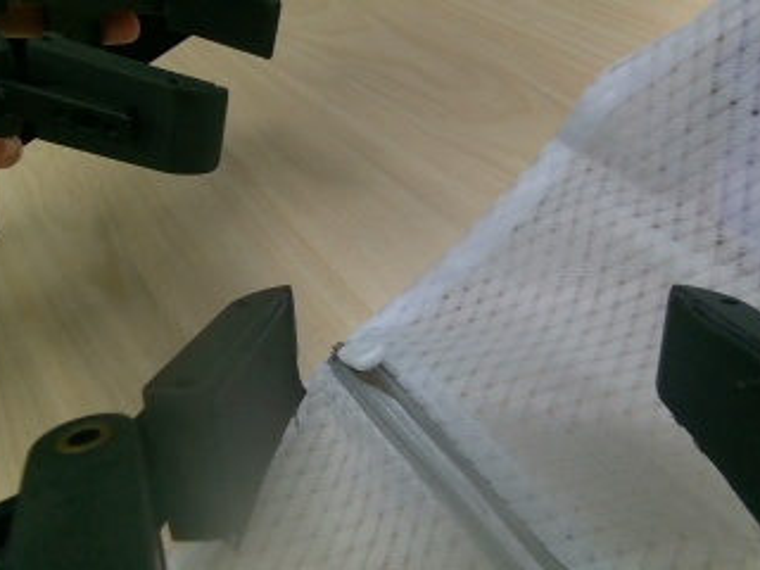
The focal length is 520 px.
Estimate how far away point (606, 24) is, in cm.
22.7
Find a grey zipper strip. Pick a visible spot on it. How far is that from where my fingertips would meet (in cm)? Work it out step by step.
Where the fingertips would meet: pixel (471, 324), depth ≈ 11.2 cm
Grey zipper strip: pixel (419, 440), depth ≈ 15.0 cm
Ahead = object depth − fingertip depth = 15.0 − 11.2 = 3.8 cm
Right of the fingertips ≈ -1.2 cm
Down from the fingertips ≈ 3.7 cm
Straight-line distance = √(ahead² + right² + down²) = √(3.8² + (-1.2)² + 3.7²) = 5.4 cm
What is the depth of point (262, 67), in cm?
29.7
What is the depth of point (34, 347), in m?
0.219
